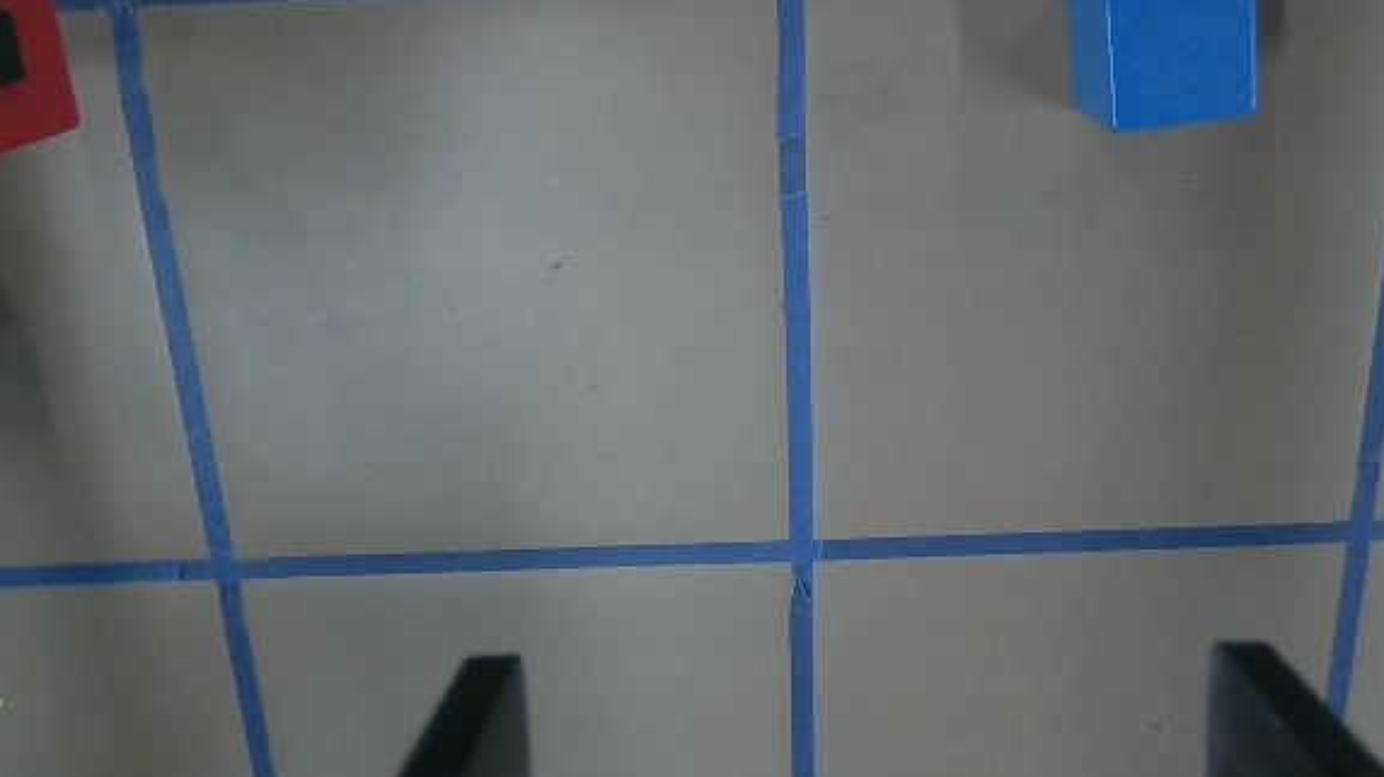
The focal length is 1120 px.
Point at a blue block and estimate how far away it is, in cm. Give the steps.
Location: (1162, 37)
Edges: (1072, 55), (1255, 40)
Size in the image = sqrt((1255 - 1072)^2 + (55 - 40)^2) = 184 px
True size ≈ 6.2 cm
Depth = focal length * true size / size in the image = 1120 * 6.2 / 184 = 37.7 cm
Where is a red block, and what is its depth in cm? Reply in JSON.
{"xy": [37, 105], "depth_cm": 36.2}
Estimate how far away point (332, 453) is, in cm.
46.2
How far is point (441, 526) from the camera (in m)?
0.472
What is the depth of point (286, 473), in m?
0.464
